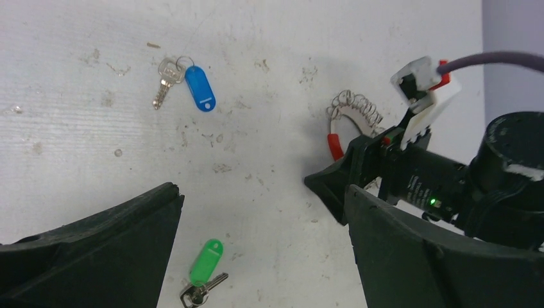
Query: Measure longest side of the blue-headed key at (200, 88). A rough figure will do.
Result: It's 49mm long.
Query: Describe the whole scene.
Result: A pale, speckled tabletop holds keys with blue and green tags, along with a coiled item that has a red end. Two dark gripper fingers reach in from the bottom corners, and a black robotic device with a cable is at the right.
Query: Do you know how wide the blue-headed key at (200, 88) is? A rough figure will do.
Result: About 22mm.
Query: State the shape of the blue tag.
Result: Elongated with rounded ends
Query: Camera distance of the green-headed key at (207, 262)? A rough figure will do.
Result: Roughly 287mm from the viewpoint.
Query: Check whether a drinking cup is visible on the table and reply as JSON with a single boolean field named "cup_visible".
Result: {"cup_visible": false}
